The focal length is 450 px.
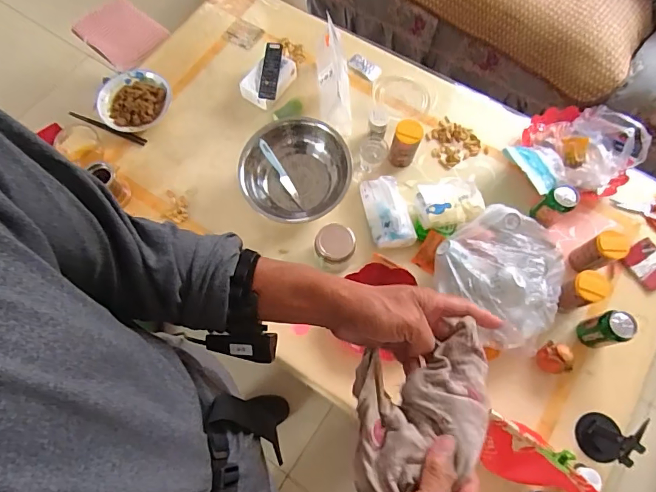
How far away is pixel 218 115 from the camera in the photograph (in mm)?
1216

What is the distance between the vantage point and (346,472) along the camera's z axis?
50.98 inches

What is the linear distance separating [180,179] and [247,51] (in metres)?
0.421

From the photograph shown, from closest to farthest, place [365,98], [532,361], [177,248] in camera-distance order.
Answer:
[177,248]
[532,361]
[365,98]

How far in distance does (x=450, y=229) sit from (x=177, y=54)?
99.2cm

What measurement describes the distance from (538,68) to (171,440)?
152.8cm

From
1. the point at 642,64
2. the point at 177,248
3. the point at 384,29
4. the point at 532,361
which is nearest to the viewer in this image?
the point at 177,248

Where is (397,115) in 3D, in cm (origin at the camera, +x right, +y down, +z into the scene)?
(18.6, -35.5, 121.9)

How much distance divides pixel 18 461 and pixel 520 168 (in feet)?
3.730

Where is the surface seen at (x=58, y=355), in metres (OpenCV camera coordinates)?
(-0.145, 0.059, 0.232)

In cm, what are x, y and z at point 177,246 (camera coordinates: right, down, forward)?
(-14.2, 0.1, 41.2)

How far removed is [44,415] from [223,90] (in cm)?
114.3

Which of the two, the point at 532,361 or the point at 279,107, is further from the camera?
the point at 279,107

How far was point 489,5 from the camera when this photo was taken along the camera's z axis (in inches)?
56.14

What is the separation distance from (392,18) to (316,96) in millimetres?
645

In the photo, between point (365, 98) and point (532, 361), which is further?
point (365, 98)

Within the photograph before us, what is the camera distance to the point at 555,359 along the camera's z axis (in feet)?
3.128

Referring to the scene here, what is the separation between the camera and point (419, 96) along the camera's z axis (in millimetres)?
1192

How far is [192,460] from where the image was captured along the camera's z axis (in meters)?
0.336

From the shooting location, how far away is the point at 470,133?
1.197 metres

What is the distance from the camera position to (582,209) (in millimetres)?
1143

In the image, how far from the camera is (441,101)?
130.2 centimetres

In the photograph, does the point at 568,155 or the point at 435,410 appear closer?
the point at 435,410
